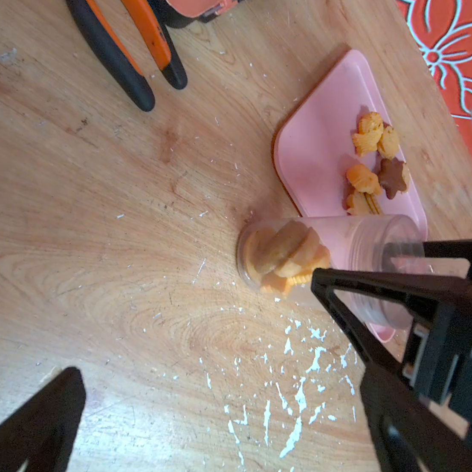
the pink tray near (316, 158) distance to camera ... 0.32 meters
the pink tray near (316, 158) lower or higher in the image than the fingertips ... higher
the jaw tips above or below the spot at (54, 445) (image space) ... above
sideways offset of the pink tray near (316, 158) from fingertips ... 0.11 meters right
